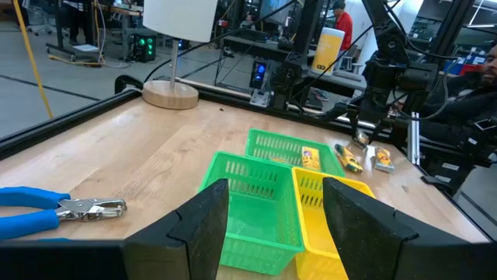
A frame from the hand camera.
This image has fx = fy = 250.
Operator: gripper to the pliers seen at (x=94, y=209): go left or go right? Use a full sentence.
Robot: The pliers seen at (x=94, y=209) is positioned to the gripper's left.
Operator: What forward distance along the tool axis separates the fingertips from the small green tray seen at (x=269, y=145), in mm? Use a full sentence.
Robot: Counting only the direction the gripper points, the small green tray seen at (x=269, y=145) is ahead of the jaw tips by 348 mm.
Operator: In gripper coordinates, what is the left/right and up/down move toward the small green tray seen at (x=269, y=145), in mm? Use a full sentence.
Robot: The in-plane displacement from the gripper axis to the small green tray seen at (x=269, y=145) amounts to 25 mm to the right and 109 mm down.
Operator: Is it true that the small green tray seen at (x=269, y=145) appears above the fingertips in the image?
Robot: Yes.
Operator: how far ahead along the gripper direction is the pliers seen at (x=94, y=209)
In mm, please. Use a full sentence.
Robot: Measured along the approach axis, the fingertips are short of the pliers seen at (x=94, y=209) by 134 mm.
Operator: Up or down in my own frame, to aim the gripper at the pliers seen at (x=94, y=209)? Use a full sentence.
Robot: For pointing at the pliers seen at (x=94, y=209), the required vertical shift in the gripper's own frame is down.
